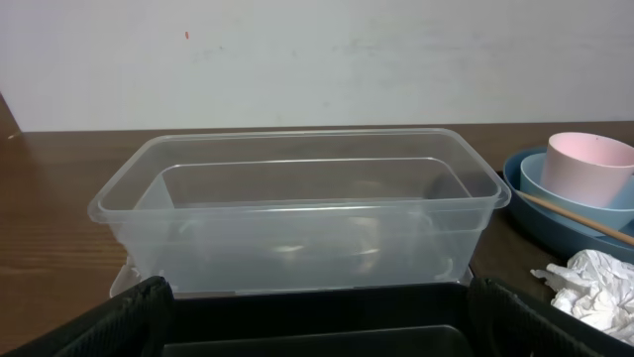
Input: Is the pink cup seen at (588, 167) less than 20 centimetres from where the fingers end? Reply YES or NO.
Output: NO
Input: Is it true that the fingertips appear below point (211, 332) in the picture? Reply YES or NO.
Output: NO
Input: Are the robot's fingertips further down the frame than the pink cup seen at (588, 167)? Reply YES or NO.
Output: YES
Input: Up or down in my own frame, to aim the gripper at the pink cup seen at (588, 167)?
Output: down
